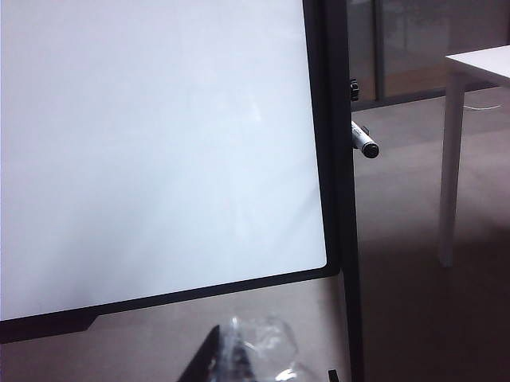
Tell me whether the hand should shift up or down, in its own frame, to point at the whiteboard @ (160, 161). down
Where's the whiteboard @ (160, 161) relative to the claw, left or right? left
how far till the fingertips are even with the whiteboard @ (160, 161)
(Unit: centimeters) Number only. 28.9
